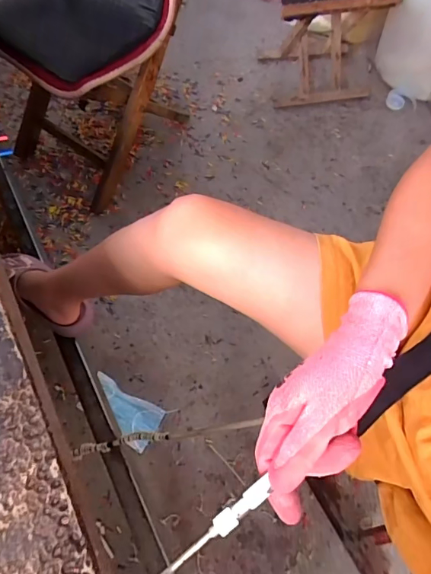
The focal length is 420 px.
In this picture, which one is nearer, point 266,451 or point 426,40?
point 266,451

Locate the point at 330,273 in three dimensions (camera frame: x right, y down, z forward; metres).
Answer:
(0.129, -0.016, 0.474)

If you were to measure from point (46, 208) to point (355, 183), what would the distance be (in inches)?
32.63

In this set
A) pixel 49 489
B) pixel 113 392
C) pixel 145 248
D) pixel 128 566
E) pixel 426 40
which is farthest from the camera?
pixel 426 40

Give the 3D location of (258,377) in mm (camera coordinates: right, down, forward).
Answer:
(92, 191, 932)

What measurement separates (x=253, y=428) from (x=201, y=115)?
0.873 metres

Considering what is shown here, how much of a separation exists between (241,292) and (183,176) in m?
0.720

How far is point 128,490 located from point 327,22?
132.1cm

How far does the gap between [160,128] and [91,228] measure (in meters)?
0.375

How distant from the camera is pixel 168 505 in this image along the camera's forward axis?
83.5 centimetres

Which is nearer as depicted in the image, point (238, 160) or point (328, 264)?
point (328, 264)

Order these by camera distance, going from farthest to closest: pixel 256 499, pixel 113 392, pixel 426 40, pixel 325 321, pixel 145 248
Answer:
pixel 426 40 > pixel 113 392 > pixel 145 248 > pixel 325 321 > pixel 256 499

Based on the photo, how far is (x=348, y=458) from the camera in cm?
29.2

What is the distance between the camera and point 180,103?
1.237 metres

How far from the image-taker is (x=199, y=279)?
1.730ft

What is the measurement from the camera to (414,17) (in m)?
1.054

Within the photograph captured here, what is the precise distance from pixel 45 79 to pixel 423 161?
2.505 ft

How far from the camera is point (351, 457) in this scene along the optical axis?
292mm

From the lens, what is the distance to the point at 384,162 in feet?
3.804

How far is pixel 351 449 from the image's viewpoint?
0.292 metres

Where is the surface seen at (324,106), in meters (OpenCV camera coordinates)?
(0.327, -0.544, 1.235)

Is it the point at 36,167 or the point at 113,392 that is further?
the point at 36,167

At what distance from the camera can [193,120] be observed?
1212 mm
